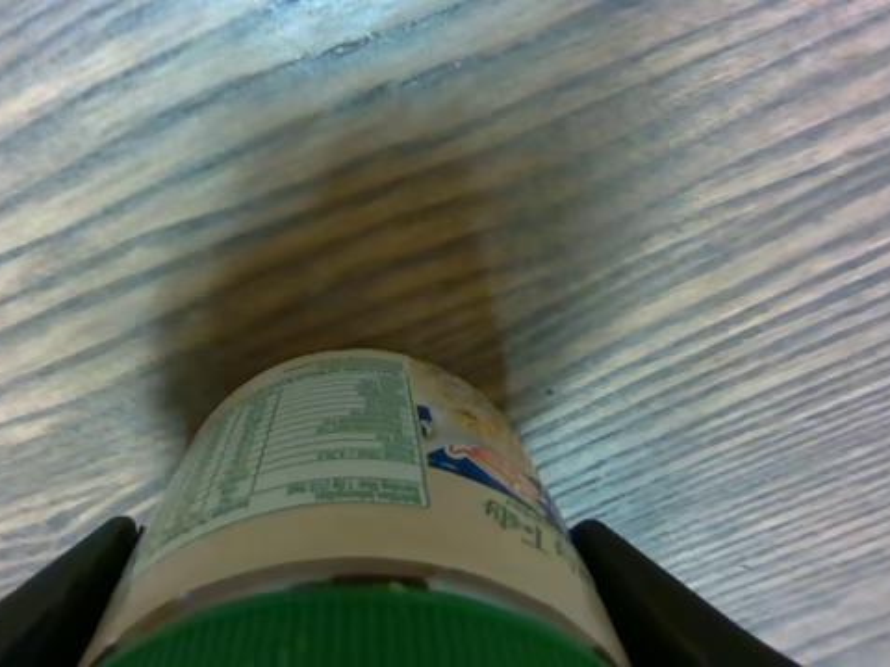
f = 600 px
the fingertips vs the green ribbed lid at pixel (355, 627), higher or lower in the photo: higher
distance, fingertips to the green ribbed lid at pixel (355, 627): 4.2 cm
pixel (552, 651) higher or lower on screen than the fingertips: lower
